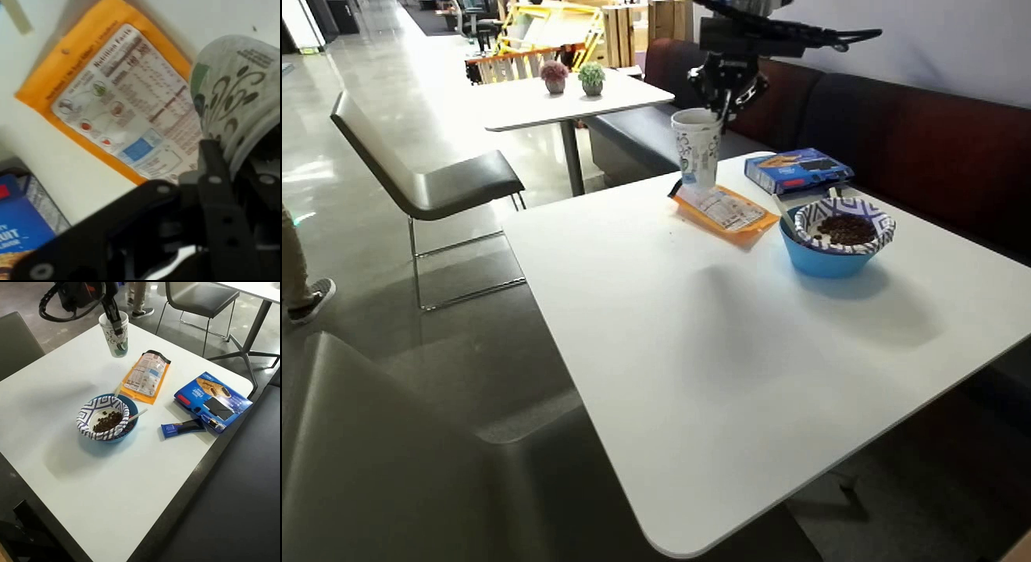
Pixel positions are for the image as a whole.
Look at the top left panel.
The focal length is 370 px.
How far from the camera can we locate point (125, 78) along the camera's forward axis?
1.131ft

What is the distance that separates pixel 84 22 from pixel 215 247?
0.882 feet

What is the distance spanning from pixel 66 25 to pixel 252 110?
0.777 feet

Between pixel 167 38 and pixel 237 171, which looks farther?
pixel 167 38

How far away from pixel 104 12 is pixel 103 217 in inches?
9.59

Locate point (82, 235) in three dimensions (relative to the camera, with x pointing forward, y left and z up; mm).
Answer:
(99, 15, -26)

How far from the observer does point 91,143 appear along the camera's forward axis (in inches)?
14.97

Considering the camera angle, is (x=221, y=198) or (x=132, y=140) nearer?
(x=221, y=198)

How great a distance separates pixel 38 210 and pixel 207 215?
31.5cm

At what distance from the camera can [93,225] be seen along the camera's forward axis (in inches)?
4.06

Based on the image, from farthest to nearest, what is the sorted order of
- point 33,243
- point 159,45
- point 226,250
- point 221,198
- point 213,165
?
point 33,243 → point 159,45 → point 213,165 → point 221,198 → point 226,250

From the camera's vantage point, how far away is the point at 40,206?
39.3 cm

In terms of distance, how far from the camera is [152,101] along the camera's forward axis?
0.344 metres

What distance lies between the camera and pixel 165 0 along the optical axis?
0.324m

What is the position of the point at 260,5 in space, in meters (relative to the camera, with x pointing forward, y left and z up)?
(0.331, -0.112, 0.124)

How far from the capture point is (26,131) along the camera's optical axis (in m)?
0.389

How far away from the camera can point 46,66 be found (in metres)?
0.345

